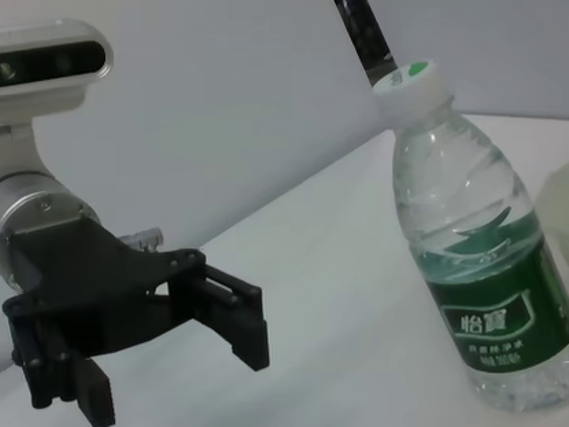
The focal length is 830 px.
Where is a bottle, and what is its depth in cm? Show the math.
Pixel: (481, 262)
Edges: (407, 68), (543, 407)
Apparent size = sqrt((543 - 407)**2 + (407 - 68)**2) = 365 px
Real size ~ 18.2 cm
Distance = focal length * real size / apparent size = 830 * 18.2 / 365 = 41.4 cm
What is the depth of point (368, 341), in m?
0.559
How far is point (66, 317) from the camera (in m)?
0.346
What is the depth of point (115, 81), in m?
0.848
